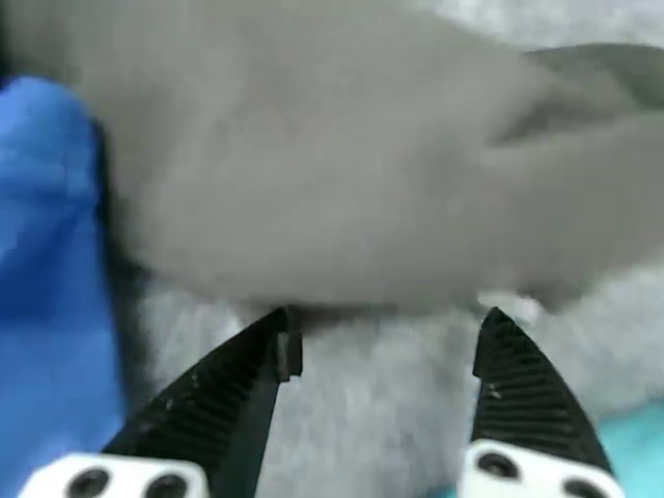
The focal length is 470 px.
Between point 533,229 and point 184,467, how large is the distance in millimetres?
107

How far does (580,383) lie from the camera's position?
5.66 inches

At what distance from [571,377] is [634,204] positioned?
0.054 meters

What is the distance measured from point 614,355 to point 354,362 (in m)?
0.079

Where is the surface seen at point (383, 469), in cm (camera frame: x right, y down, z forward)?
(2.0, 6.8, 14.4)

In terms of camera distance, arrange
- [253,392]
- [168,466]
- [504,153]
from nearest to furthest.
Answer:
[168,466] < [253,392] < [504,153]

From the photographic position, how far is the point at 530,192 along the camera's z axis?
0.430ft

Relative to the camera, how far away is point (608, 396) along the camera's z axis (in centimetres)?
14.5

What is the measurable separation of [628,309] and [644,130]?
5.1cm

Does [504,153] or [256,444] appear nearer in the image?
[256,444]

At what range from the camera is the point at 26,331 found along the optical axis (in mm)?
127

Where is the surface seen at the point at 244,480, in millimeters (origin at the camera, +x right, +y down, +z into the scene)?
(-14, 45, 90)

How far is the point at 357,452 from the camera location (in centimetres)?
14.1

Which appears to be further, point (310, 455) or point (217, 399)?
point (310, 455)

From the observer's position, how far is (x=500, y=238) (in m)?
0.131

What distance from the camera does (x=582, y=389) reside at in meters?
0.144

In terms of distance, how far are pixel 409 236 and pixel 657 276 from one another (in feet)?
0.243

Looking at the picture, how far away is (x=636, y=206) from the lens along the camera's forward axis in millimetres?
132

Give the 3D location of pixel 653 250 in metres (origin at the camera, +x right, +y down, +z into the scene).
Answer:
(0.095, 0.002, 0.134)

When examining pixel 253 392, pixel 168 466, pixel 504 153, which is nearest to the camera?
pixel 168 466

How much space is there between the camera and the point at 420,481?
146 millimetres

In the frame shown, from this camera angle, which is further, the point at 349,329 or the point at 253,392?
the point at 349,329
